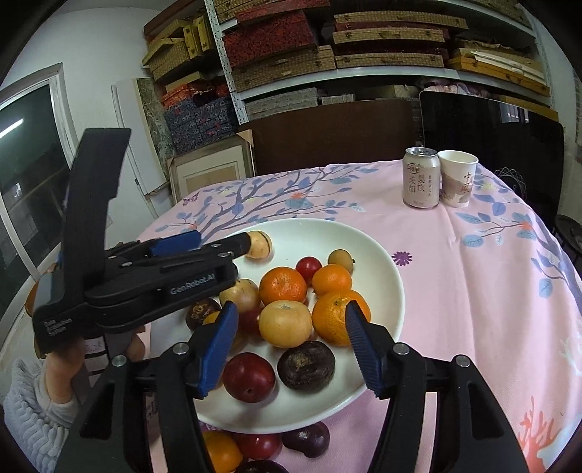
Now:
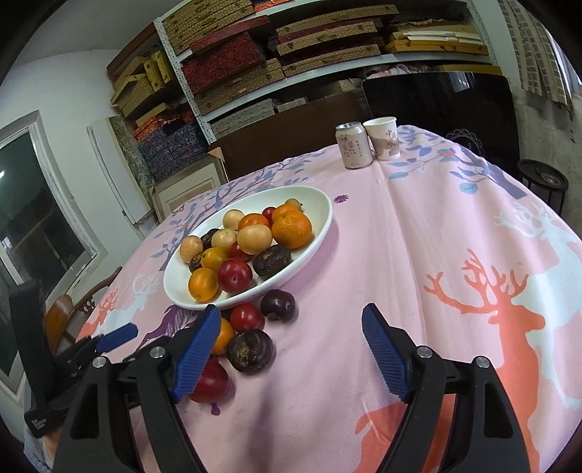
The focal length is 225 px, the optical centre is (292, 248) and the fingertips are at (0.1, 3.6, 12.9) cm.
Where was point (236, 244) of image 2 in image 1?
[256, 315]
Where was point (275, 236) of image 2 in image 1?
[317, 329]
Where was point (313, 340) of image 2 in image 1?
out of view
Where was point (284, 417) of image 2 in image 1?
out of view
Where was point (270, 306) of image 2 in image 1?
[294, 438]
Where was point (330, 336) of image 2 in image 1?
out of view
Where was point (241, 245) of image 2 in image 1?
[265, 333]
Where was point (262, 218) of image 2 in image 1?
[298, 277]
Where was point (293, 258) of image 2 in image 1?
[338, 367]
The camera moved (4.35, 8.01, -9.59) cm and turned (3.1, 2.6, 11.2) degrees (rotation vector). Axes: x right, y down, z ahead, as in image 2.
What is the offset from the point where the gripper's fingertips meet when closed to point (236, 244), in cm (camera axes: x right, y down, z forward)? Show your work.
In image 1: (256, 315)
Lens distortion: small
Without the rotation = (256, 315) rotated by (-3.1, -2.6, -11.2) degrees = (260, 336)
Shift in y = 336 - 244 = 92 px
Pixels from centre = 336 - 248 = 88 px
Depth = (focal length * move down - pixels from centre * move ahead) / shift = (225 * 8.01 - 88 * (-9.59)) / 92 = (1802.25 - (-843.92)) / 92 = 2646.17 / 92 = 28.8 cm
Right of the camera ≈ -7.3 cm
Down from the camera ≈ -0.5 cm
Offset = (right, down, depth) - fingertips = (-7.3, -0.5, 28.8) - (0.1, 3.6, 12.9) = (-7.4, -4.1, 15.9) cm
Would the fingertips close on that exact spot? no
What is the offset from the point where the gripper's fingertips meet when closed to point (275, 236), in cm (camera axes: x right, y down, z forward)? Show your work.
In image 1: (317, 329)
Lens distortion: small
Without the rotation = (317, 329) rotated by (-3.1, -2.6, -11.2) degrees = (324, 337)
Shift in y = 337 - 236 = 101 px
Pixels from centre = 337 - 248 = 89 px
Depth = (focal length * move down - pixels from centre * move ahead) / shift = (225 * 8.01 - 89 * (-9.59)) / 101 = (1802.25 - (-853.51)) / 101 = 2655.76 / 101 = 26.3 cm
Right of the camera = (x - centre x) * depth / focal length = (275 - 292) * 26.3 / 225 = -2.0 cm
Down from the camera = (y - centre y) * depth / focal length = (236 - 248) * 26.3 / 225 = -1.4 cm
Offset = (right, down, depth) - fingertips = (-2.0, -1.4, 26.3) - (0.1, 3.6, 12.9) = (-2.1, -5.0, 13.4) cm
Would the fingertips close on that exact spot? no
